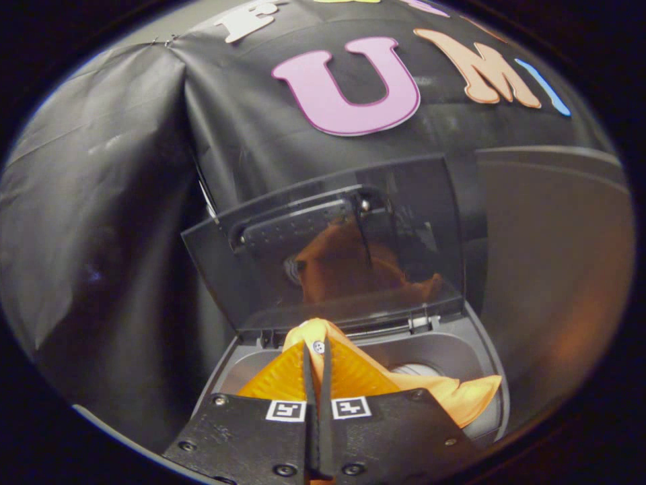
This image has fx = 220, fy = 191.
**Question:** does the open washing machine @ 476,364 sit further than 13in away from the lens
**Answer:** No.

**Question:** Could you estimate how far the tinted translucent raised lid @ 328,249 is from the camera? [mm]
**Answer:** ~228mm.

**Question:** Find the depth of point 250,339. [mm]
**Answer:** ~294mm.

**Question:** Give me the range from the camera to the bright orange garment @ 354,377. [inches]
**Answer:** ~3.4in.

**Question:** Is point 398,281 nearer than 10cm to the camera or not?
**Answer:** No.

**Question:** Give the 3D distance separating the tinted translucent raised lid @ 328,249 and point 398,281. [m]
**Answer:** ~0.087m.

